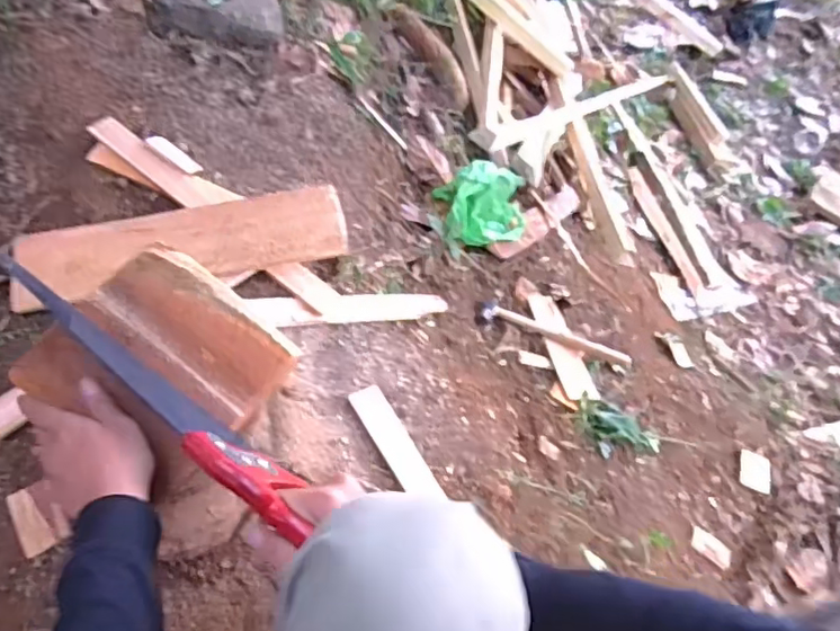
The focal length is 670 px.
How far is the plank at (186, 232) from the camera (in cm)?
81.1
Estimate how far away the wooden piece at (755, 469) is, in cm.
109.2
